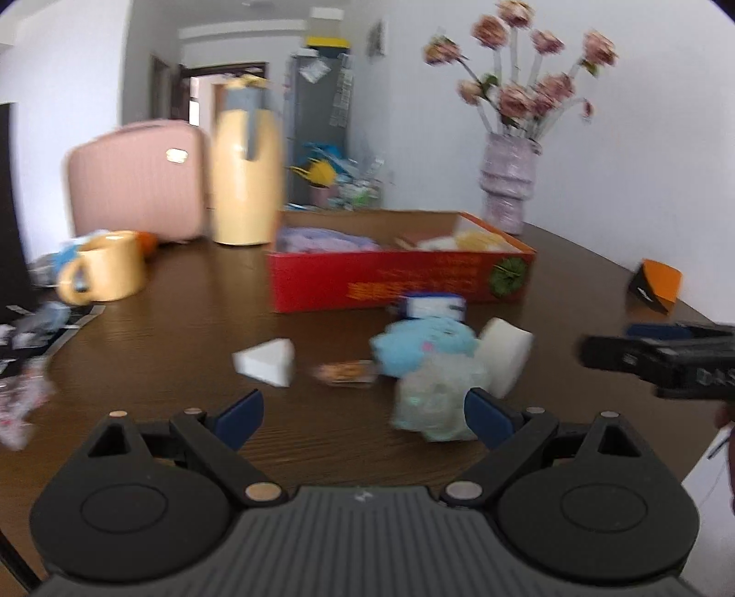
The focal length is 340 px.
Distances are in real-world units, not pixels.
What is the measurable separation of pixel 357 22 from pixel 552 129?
2.627 meters

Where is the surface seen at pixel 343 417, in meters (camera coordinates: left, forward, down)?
(0.016, 0.244, 0.081)

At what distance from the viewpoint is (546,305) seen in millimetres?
427

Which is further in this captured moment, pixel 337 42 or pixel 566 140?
pixel 337 42

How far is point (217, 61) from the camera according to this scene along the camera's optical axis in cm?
342.3

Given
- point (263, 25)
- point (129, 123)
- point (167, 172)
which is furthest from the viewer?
point (263, 25)

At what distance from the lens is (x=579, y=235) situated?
0.780 meters

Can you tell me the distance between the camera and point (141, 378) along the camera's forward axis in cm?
26.1

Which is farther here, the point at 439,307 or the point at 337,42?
the point at 337,42

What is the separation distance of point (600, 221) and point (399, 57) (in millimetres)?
1674

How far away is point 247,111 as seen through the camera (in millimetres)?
462

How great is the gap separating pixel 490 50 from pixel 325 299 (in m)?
1.229

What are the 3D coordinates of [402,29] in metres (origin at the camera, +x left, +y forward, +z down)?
(-0.225, 1.569, -1.681)

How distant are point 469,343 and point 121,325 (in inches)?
15.08

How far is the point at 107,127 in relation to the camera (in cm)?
185.2

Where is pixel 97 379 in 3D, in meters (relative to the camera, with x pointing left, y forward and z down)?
(0.255, 0.248, 0.070)

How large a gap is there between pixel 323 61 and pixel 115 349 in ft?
10.543

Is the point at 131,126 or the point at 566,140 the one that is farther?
the point at 566,140

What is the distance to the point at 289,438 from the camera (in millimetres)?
222

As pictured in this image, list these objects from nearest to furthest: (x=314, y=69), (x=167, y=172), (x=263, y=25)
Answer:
(x=167, y=172) < (x=314, y=69) < (x=263, y=25)

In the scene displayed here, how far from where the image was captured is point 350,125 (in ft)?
9.240

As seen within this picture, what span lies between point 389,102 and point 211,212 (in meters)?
1.811

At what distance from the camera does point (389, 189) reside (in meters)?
2.114
